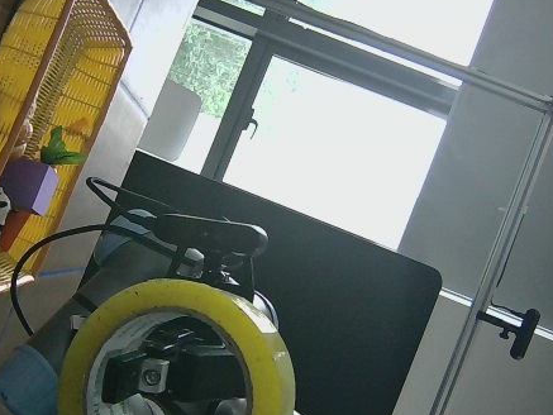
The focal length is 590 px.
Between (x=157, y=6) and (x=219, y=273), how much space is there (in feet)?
2.790

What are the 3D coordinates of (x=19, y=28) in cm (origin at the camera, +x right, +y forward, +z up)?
(-28.2, 62.9, 19.7)

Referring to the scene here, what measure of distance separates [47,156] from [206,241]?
1.470ft

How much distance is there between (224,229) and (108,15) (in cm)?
44.8

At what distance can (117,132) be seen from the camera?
1.231 metres

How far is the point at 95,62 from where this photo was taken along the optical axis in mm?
871

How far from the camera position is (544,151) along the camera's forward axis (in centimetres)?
150.4

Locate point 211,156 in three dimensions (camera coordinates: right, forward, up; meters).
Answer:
(-0.327, 2.964, 0.260)

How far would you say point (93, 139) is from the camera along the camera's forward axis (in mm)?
887

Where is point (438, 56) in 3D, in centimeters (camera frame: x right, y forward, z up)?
(39.4, 147.5, 37.0)

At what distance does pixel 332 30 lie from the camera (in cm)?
147.9

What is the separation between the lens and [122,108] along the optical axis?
1.203 metres

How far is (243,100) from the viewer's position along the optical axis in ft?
9.750

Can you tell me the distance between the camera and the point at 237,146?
2.979 meters

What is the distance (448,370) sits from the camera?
1457 mm
